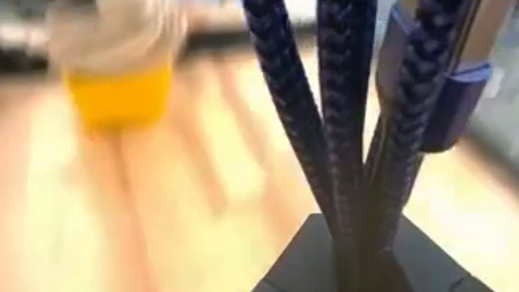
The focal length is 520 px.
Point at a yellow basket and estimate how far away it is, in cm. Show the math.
Pixel: (120, 101)
Edge pixels: (75, 102), (169, 92)
Size in pixels = √((169 - 75)² + (102 - 92)²) = 95 px
True size ≈ 10.1 cm
Distance = focal length · true size / size in pixels = 520 · 10.1 / 95 = 55.3 cm
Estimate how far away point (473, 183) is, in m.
0.574
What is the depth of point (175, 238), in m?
0.478
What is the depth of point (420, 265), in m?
0.080
